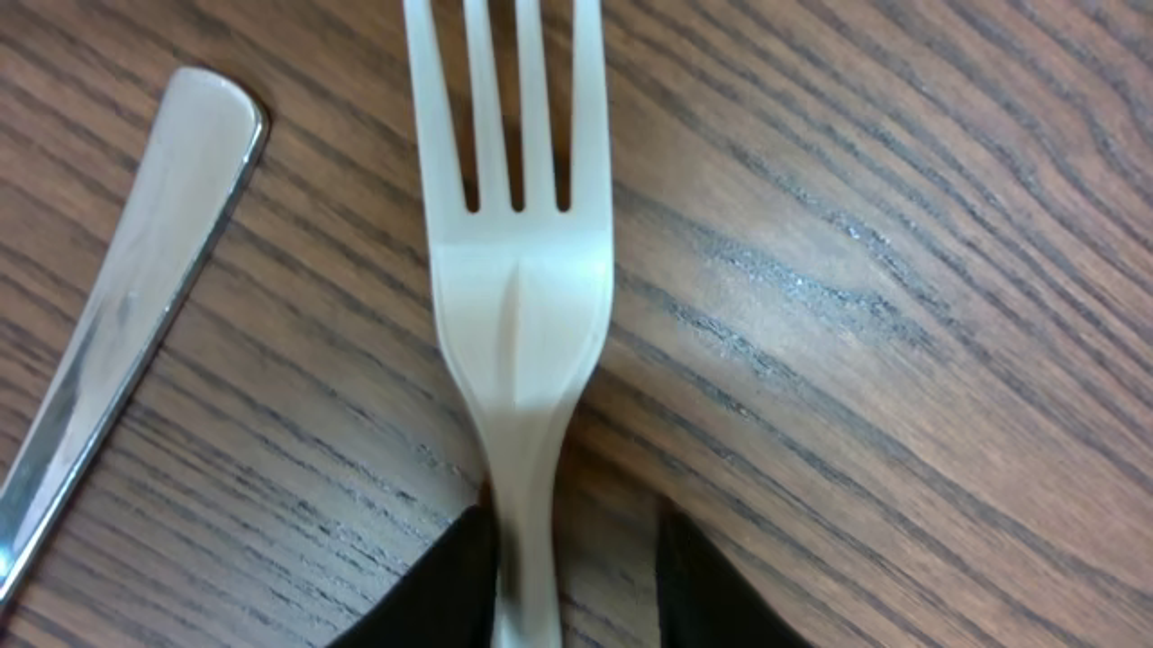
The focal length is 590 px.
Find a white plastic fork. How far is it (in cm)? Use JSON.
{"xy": [523, 261], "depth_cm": 8.6}
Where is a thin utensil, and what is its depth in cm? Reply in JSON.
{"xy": [209, 126], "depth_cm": 8.3}
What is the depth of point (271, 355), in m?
0.09
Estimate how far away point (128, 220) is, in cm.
8.6
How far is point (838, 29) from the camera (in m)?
0.08
